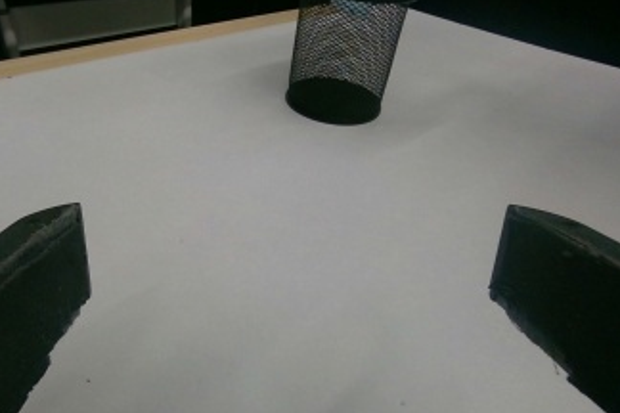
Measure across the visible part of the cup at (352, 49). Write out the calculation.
True span ~ 7.4 cm
Endpoints: (295, 43), (392, 54)
Span in the image = sqrt((392 - 295)**2 + (54 - 43)**2) = 98 px
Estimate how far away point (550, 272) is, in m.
0.073
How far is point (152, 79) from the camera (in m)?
0.375
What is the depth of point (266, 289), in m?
0.197
